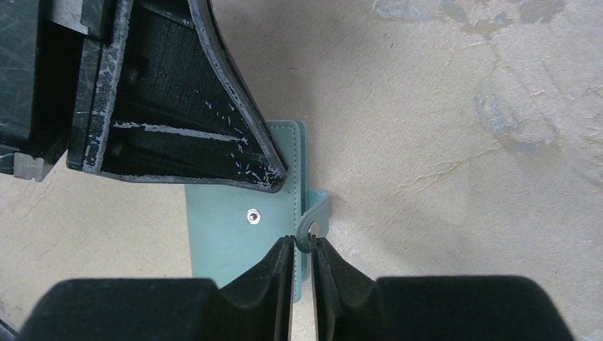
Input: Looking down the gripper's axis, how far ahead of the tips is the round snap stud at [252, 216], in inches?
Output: around 1.1 inches
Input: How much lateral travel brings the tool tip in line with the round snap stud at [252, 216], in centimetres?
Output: 2.7 centimetres to the left
